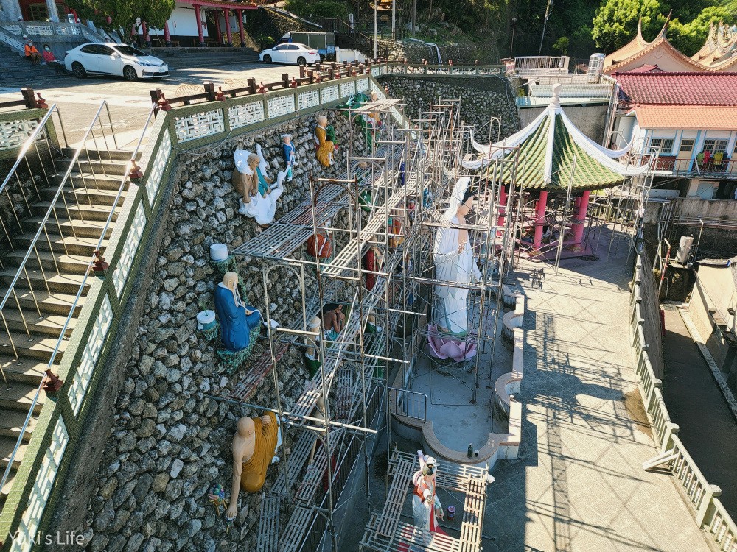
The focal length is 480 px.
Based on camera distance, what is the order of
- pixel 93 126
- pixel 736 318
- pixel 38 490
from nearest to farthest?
pixel 38 490, pixel 93 126, pixel 736 318

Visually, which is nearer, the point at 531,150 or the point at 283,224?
the point at 283,224

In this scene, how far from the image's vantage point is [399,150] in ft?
57.2

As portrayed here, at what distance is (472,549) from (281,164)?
8719mm

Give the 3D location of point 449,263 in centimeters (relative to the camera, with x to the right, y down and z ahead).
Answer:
(219, -35, 1305)

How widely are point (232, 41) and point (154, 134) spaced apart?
33.0 metres

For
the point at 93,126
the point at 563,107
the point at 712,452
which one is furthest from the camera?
the point at 563,107

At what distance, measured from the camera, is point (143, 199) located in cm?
718

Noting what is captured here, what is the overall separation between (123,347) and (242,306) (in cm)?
216

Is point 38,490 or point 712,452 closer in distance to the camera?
point 38,490

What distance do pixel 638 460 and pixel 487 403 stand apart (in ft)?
11.4

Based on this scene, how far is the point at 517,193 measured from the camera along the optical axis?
19797 millimetres

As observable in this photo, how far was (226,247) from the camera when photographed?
8453 millimetres

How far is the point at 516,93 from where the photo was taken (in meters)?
29.7

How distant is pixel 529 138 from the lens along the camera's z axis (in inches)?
771

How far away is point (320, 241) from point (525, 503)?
6933 mm

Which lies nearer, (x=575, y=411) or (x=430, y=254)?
(x=575, y=411)

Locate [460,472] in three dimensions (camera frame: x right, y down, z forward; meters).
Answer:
(1.75, 3.71, 9.16)

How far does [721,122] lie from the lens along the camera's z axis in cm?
2442

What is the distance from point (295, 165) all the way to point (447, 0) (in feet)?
120

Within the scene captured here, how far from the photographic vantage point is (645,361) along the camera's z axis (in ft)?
41.0

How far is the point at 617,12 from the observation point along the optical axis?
44.2m

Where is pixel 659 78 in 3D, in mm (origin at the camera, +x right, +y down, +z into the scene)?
(17089, -11602, 28391)
